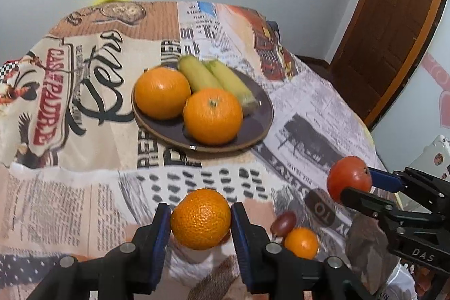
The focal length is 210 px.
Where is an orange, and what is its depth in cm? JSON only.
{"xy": [202, 217], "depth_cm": 10.3}
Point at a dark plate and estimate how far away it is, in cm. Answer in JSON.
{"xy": [256, 124], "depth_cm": 26.4}
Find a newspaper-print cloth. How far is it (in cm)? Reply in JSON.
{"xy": [61, 109], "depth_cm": 24.4}
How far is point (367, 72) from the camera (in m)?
1.38
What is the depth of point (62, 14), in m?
0.82
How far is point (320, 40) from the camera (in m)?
1.62
